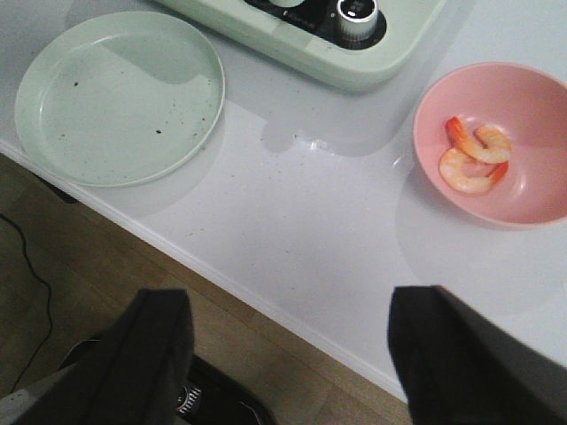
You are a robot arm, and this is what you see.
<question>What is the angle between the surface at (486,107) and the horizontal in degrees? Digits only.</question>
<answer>61</answer>
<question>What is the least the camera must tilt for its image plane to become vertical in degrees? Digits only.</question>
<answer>69</answer>
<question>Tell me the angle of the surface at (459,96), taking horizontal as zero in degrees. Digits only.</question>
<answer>67</answer>
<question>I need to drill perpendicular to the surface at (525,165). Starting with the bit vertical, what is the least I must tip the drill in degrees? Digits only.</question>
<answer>23</answer>
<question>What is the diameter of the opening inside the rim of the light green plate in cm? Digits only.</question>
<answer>17.4</answer>
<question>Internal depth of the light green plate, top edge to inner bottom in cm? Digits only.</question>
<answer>1.6</answer>
